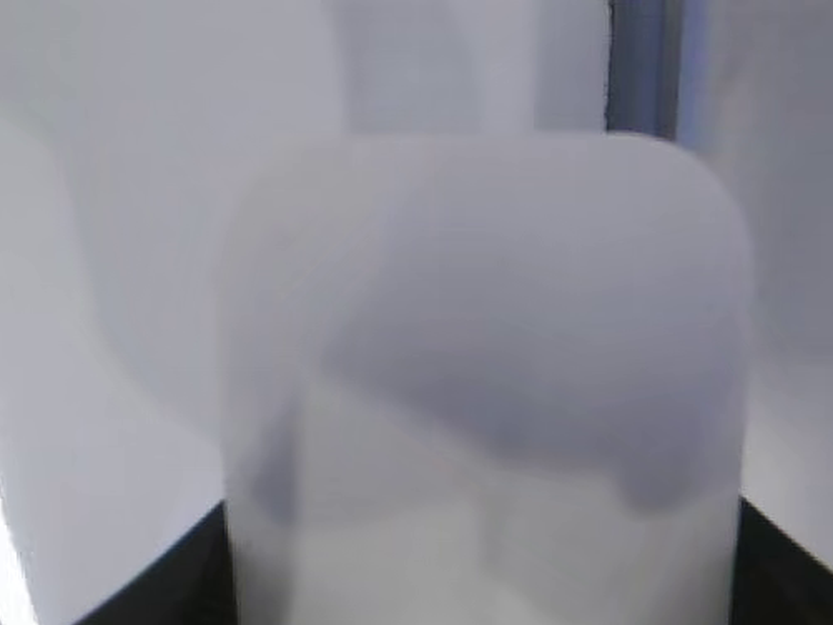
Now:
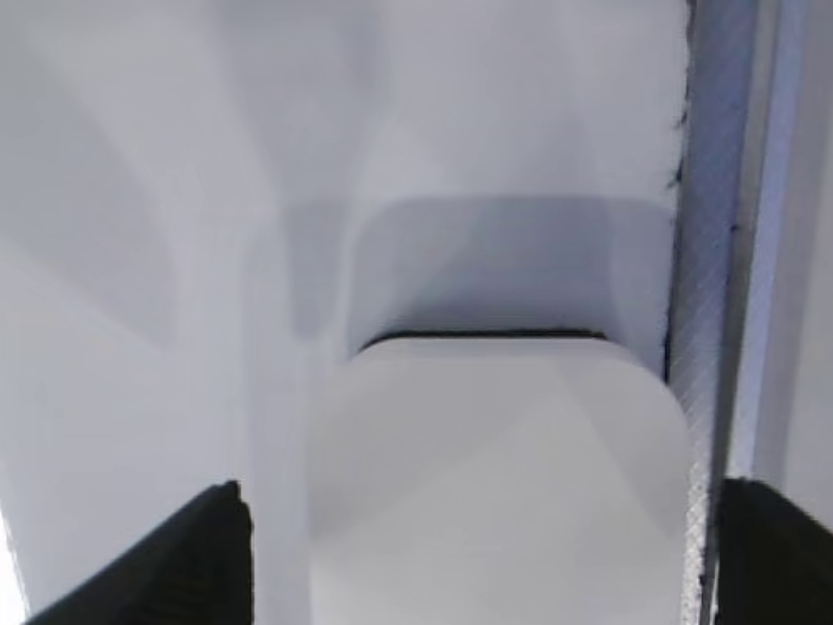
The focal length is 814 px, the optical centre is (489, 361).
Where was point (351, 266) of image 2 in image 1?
out of view
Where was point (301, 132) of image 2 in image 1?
out of view
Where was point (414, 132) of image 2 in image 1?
out of view
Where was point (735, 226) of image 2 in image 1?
out of view
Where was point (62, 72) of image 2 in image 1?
out of view
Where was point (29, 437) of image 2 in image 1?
[2, 136]
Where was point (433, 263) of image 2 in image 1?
out of view
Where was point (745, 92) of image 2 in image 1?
out of view
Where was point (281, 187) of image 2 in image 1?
out of view
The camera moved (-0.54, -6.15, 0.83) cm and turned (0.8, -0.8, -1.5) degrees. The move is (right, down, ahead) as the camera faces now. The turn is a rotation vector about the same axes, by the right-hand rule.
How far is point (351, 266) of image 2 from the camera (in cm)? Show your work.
Match in image 1: out of view, so can't triangulate
Depth by eye: about 15.0 cm
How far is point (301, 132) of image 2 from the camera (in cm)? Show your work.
Match in image 1: out of view, so can't triangulate
Depth by eye: about 14.2 cm
